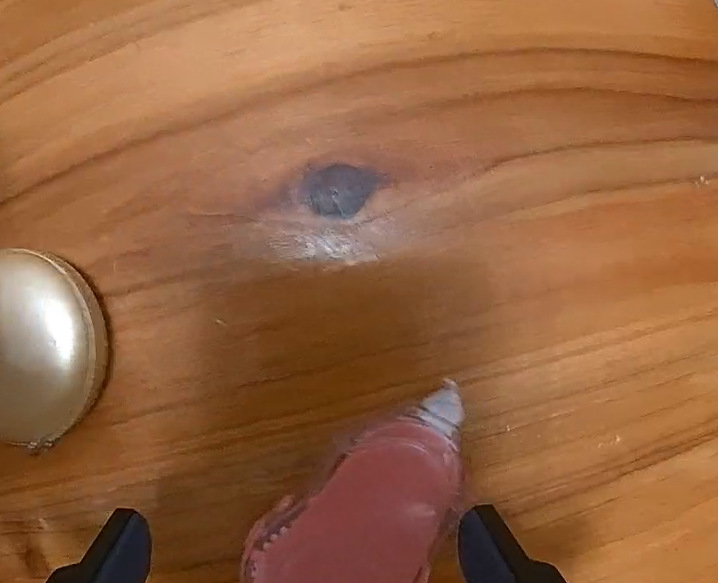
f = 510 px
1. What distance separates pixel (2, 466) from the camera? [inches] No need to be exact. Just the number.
5
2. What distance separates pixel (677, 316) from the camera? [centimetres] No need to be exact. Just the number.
13
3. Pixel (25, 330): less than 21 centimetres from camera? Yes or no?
Yes.
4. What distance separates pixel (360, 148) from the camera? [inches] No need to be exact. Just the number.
5
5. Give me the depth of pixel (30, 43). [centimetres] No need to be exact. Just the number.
13
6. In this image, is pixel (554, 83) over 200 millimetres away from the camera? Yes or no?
No.
